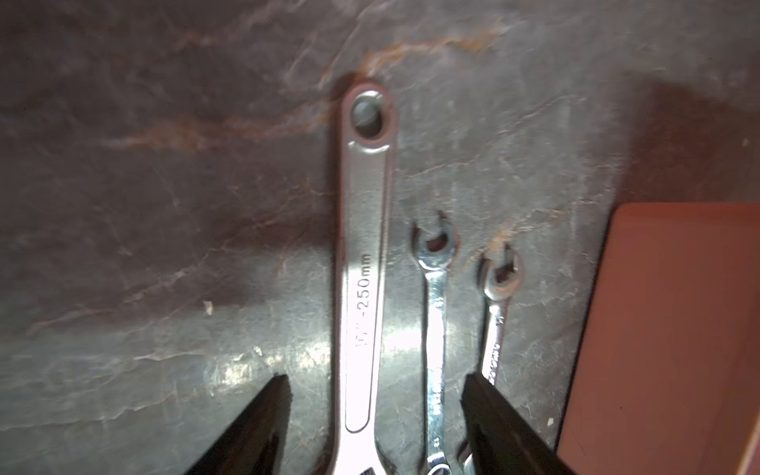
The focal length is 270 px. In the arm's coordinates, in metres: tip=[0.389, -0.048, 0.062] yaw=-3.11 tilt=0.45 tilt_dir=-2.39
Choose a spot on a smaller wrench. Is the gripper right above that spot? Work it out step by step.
Smaller wrench: pixel (500, 282)
Spot straight below the gripper: (351, 332)
Gap right in the picture ~ 0.091 m
Gap up in the picture ~ 0.011 m
Picture right, in the arm's axes = (cos(yaw), sin(yaw)) = (cos(-3.11), sin(-3.11)) = (-1.000, -0.032)
Picture up, in the arm's axes = (-sin(yaw), cos(yaw)) = (0.032, -1.000)
Move = gap right * picture right + gap up * picture up = 0.091 * (-1.000, -0.032) + 0.011 * (0.032, -1.000) = (-0.091, -0.014) m
Target = tip + move = (0.389, -0.048) + (-0.091, -0.014) = (0.298, -0.062) m
Distance to move = sqrt((-0.091)**2 + (-0.014)**2) = 0.092 m
Lined up (within 0.02 m)? 0.092 >= 0.02, so no
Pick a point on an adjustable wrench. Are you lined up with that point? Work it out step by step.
Adjustable wrench: pixel (368, 111)
Spot straight below the gripper: (351, 332)
Gap right in the picture ~ 0.012 m
Gap up in the picture ~ 0.097 m
Picture right, in the arm's axes = (cos(yaw), sin(yaw)) = (cos(-3.11), sin(-3.11)) = (-1.000, -0.032)
Picture up, in the arm's axes = (-sin(yaw), cos(yaw)) = (0.032, -1.000)
Move = gap right * picture right + gap up * picture up = 0.012 * (-1.000, -0.032) + 0.097 * (0.032, -1.000) = (-0.009, -0.097) m
Target = tip + move = (0.389, -0.048) + (-0.009, -0.097) = (0.380, -0.145) m
Distance to move = sqrt((-0.009)**2 + (-0.097)**2) = 0.097 m
Lined up (within 0.02 m)? 0.097 >= 0.02, so no
